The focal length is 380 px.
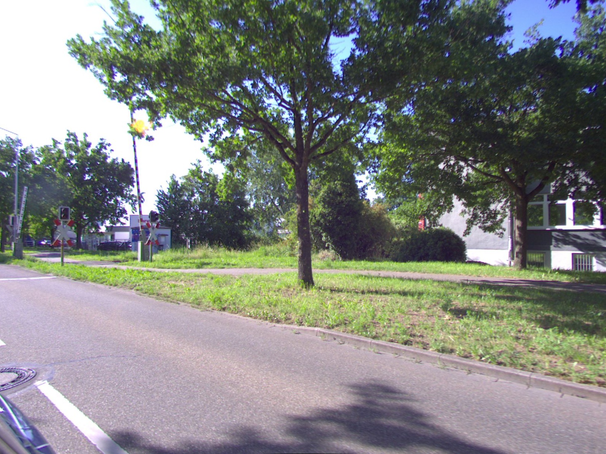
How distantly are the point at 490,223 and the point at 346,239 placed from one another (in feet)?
25.2

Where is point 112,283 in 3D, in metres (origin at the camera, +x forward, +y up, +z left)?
(11.94, -1.74, 5.94)

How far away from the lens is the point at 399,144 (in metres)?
14.3

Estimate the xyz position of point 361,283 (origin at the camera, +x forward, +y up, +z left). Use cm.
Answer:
(1066, -156, -166)

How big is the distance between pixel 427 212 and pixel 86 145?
45.1 m

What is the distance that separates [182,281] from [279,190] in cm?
3513

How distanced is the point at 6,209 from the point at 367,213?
36.8m

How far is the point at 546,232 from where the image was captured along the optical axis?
21.0 metres

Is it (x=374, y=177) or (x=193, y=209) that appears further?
(x=193, y=209)

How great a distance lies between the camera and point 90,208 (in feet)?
139

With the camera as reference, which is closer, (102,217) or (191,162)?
(191,162)

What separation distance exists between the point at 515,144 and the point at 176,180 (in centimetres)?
3753

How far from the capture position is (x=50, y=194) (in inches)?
1465

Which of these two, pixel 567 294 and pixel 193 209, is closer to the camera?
pixel 567 294

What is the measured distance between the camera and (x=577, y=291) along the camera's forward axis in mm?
9098

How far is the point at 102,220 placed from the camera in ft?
149

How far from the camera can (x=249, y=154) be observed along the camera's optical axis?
13347mm

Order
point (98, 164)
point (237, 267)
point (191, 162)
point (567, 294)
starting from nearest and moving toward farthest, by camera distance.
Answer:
point (567, 294) → point (191, 162) → point (237, 267) → point (98, 164)

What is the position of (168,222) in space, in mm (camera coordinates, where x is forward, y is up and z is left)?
(40833, 509, 14373)

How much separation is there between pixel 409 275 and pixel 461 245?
28.0ft

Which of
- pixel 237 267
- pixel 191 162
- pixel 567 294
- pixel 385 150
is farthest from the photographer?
pixel 237 267

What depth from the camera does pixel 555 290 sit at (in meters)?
9.20

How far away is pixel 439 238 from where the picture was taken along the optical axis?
815 inches
